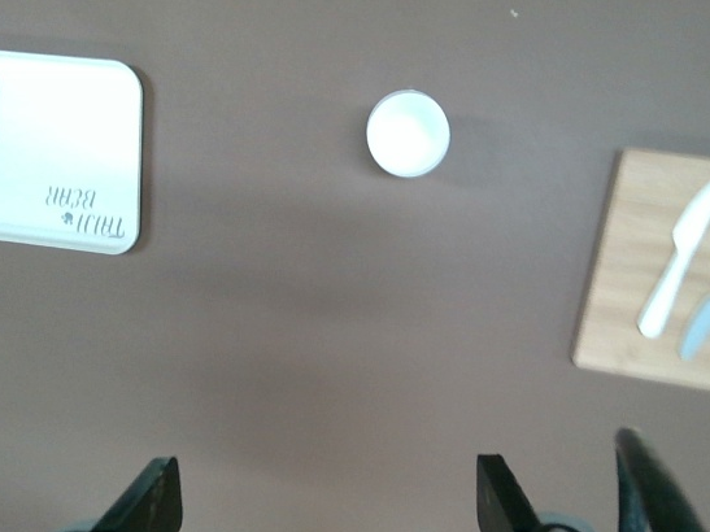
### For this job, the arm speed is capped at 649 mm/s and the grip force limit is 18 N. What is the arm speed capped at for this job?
649 mm/s

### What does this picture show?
A grey-brown surface holds a white rounded tray-like item with printed lettering, a round white object, and a wooden board with a white knife and a pale blue utensil, with dark gripper fingers at the bottom edge.

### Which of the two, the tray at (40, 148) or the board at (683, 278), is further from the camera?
the tray

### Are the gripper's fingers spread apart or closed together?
Spread apart

